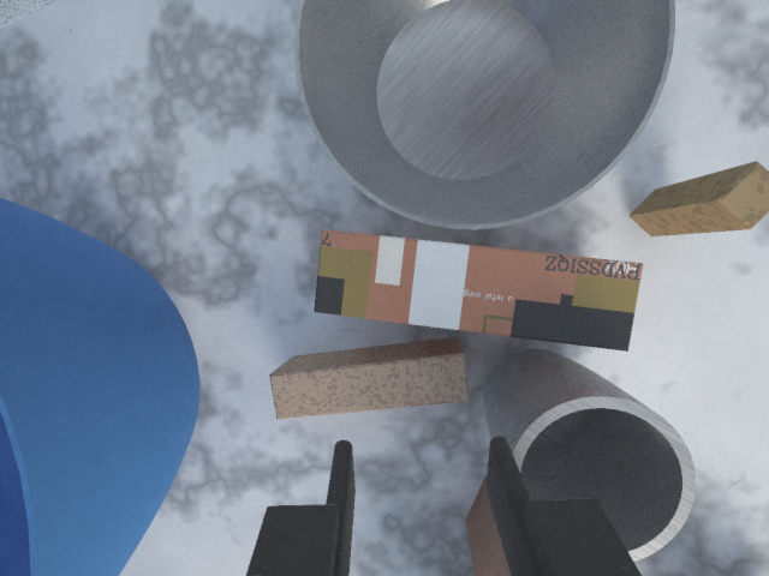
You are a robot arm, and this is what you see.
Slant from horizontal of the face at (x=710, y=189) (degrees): 90
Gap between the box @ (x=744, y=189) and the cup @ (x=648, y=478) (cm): 6
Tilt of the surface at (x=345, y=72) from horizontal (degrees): 55
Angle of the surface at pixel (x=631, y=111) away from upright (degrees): 20
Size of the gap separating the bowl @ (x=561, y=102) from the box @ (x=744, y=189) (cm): 3
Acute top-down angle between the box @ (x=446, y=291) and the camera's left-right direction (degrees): 6
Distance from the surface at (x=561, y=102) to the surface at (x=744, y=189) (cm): 7
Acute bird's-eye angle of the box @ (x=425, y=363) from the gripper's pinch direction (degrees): 6
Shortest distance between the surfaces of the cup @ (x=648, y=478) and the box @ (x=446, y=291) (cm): 1
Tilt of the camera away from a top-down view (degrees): 8
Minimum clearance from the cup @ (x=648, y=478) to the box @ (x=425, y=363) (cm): 1
